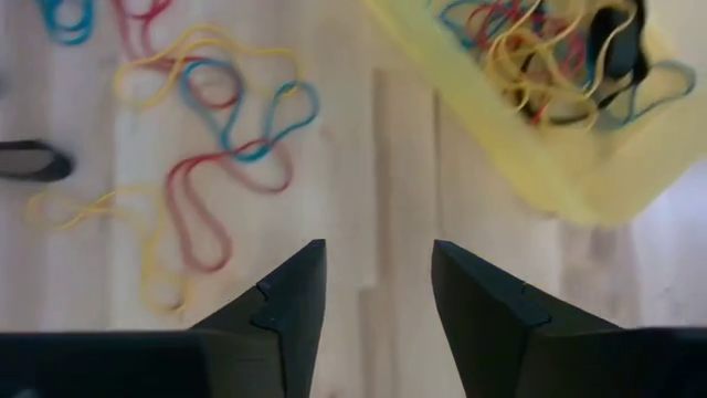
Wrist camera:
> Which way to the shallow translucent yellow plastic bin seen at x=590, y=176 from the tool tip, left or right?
right
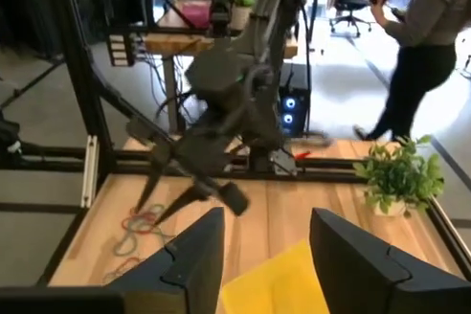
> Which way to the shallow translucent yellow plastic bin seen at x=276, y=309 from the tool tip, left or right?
right
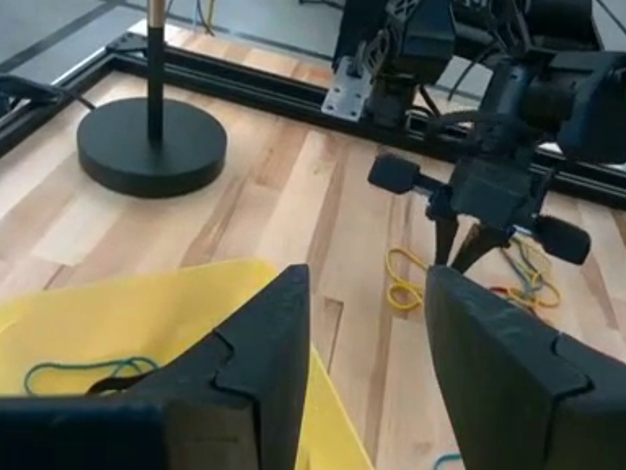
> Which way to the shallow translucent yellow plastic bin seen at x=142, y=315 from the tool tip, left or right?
left
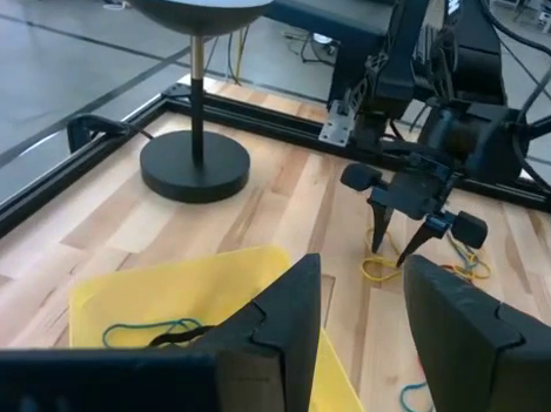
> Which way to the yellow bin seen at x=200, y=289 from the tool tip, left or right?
left
